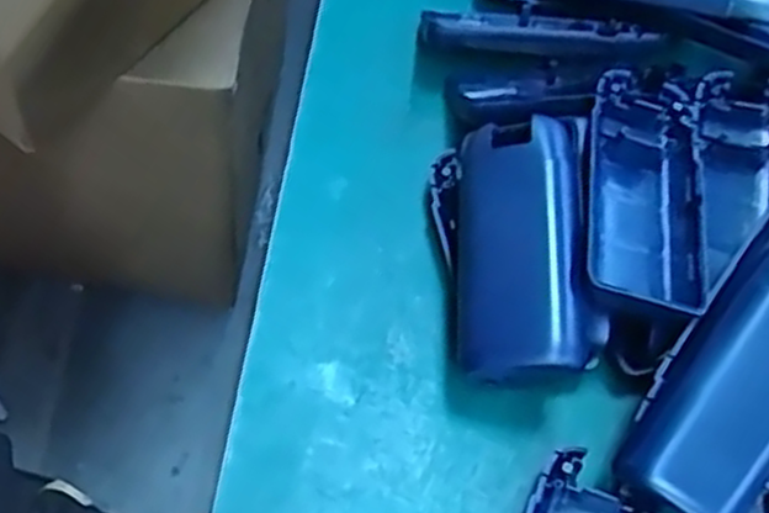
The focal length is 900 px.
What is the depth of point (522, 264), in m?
0.33
